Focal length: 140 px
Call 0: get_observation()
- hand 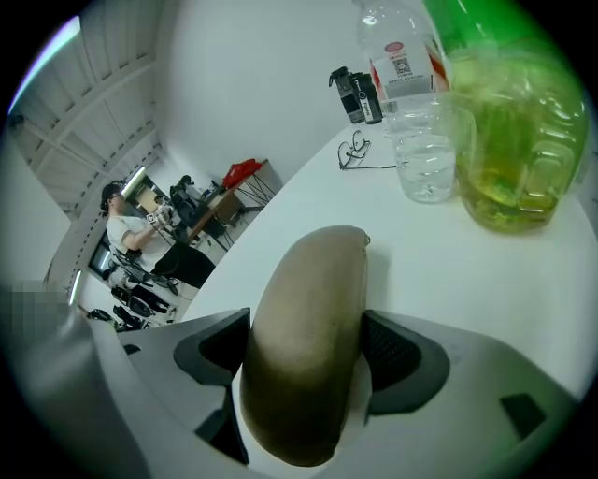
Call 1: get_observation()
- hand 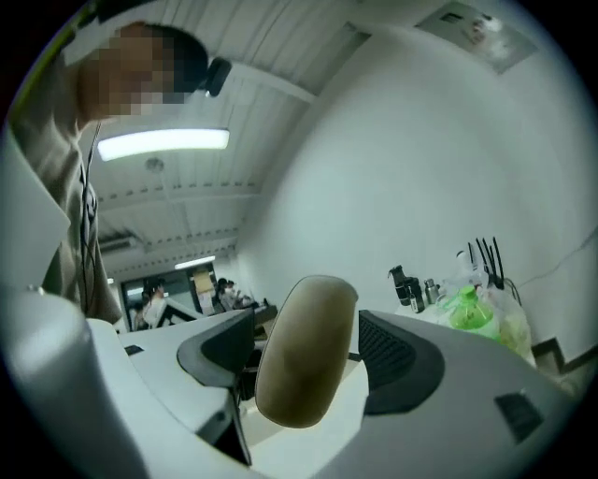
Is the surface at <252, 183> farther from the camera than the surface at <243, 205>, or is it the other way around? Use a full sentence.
Of the surface at <252, 183> and the surface at <243, 205>, the one farther from the camera is the surface at <243, 205>.
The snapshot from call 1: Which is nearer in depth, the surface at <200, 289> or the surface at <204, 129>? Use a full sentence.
In the depth comparison of the surface at <200, 289> and the surface at <204, 129>, the closer one is the surface at <204, 129>.
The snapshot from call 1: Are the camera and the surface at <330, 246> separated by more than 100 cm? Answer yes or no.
yes
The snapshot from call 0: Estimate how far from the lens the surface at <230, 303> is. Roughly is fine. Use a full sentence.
Measured from the camera, the surface at <230, 303> is 19 cm away.
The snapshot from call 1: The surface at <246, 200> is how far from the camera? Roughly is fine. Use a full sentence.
The photo places the surface at <246, 200> at a depth of 266 cm.
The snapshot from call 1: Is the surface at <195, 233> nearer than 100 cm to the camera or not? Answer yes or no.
no
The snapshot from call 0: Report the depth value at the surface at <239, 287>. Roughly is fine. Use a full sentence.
Looking through the camera, the surface at <239, 287> is about 20 cm away.
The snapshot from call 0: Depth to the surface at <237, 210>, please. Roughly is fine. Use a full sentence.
The scene depth at the surface at <237, 210> is 266 cm.
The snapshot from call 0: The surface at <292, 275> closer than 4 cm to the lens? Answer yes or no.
no
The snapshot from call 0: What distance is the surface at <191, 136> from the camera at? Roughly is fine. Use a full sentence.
The depth of the surface at <191, 136> is 144 cm.
